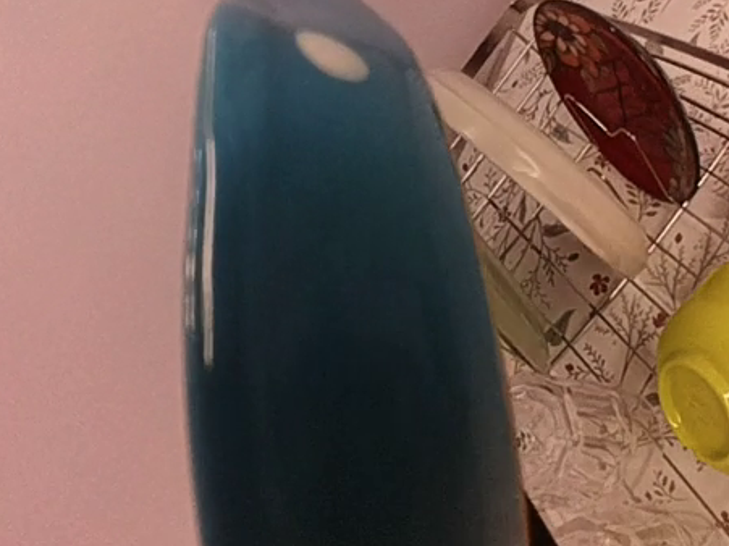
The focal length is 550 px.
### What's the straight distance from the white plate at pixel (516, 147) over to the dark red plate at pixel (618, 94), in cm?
about 11.8 cm

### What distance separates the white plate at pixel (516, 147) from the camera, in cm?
about 25.4 cm

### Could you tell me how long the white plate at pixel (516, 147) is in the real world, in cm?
about 15.7 cm

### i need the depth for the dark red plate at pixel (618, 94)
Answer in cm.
about 32.9 cm

